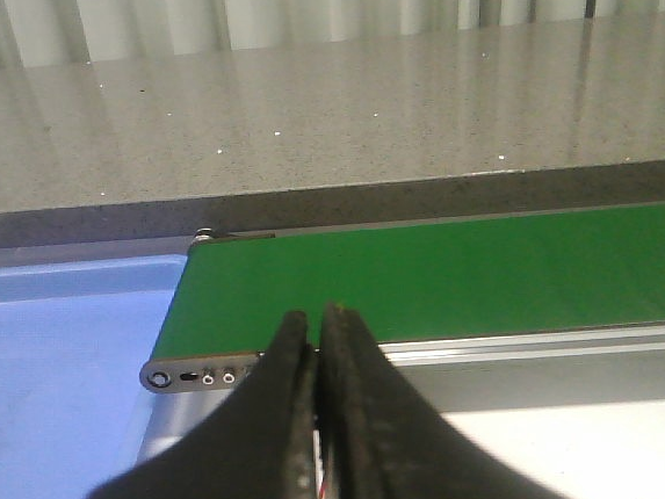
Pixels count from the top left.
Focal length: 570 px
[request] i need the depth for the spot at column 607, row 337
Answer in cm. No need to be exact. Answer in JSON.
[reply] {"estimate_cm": 38}
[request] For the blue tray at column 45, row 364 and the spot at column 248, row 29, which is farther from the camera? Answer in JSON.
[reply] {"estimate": "spot at column 248, row 29"}
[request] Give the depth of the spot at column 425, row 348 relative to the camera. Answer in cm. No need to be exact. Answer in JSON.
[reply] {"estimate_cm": 38}
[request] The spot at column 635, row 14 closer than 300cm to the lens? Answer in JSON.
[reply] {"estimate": true}
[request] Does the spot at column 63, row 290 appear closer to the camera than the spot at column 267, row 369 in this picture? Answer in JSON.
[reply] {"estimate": false}
